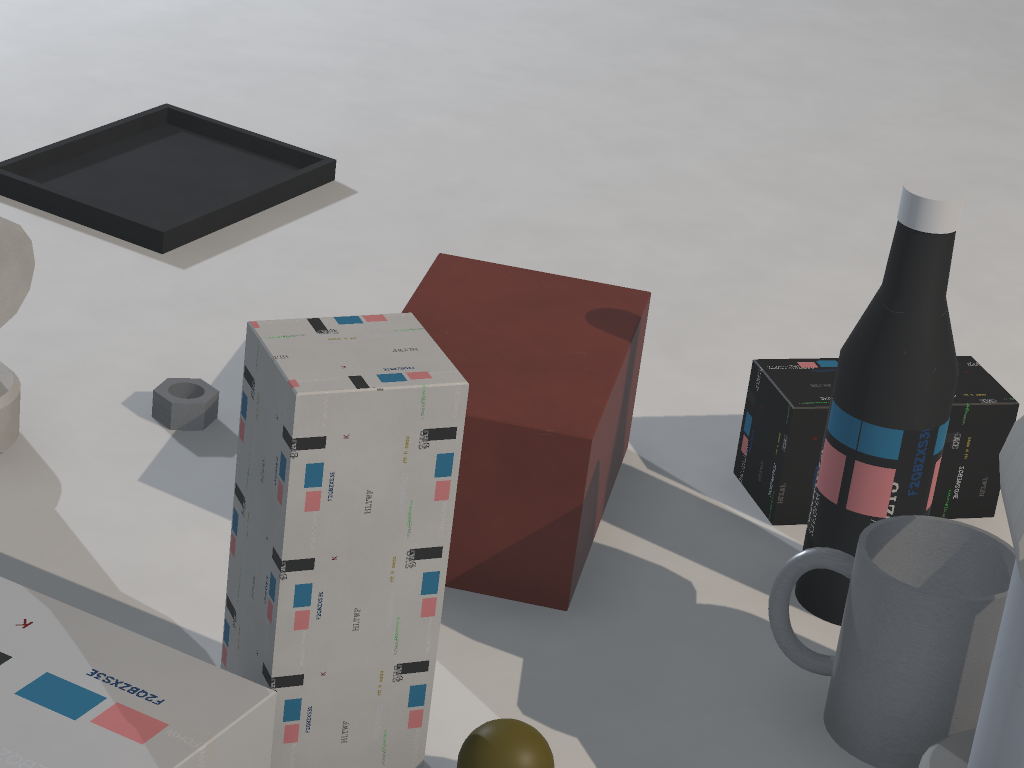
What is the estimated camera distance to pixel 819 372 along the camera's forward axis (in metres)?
1.382

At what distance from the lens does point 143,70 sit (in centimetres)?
193.1

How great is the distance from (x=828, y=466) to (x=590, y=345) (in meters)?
0.146

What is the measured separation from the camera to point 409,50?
2.053m

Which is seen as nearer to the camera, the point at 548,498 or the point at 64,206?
the point at 548,498

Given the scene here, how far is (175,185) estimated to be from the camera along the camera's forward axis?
1.713 metres

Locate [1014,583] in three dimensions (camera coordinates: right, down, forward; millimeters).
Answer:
(213, 85, 1053)

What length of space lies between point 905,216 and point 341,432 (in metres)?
0.341

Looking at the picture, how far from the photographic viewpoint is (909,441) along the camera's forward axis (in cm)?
123.0

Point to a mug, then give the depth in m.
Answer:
(904,633), 1.130 m

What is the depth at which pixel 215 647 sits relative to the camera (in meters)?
1.189

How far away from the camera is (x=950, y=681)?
1.136 metres

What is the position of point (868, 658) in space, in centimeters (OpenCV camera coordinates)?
(16.4, 12.7, 114.7)

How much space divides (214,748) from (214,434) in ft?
1.341

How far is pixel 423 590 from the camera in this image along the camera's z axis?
1054 mm

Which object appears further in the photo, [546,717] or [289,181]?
[289,181]

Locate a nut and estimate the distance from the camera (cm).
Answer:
[185,404], 138.2 cm

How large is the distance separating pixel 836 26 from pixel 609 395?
108.1cm

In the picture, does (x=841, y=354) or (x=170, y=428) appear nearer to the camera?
(x=841, y=354)
